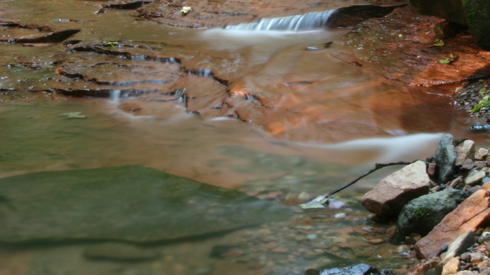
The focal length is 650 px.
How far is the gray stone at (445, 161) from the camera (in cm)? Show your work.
Edges: (445, 133), (442, 183)
True span ≈ 29.7 cm
Span in pixels = sqrt((445 - 442)^2 + (183 - 133)^2) = 50 px
Depth = focal length * true span / span in pixels = 650 * 29.7 / 50 = 386.1 cm
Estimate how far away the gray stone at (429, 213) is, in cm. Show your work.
Edges: (392, 243), (452, 189)
True span ≈ 41.8 cm
Span in pixels = sqrt((452 - 392)^2 + (243 - 189)^2) = 81 px
Depth = focal length * true span / span in pixels = 650 * 41.8 / 81 = 335.4 cm
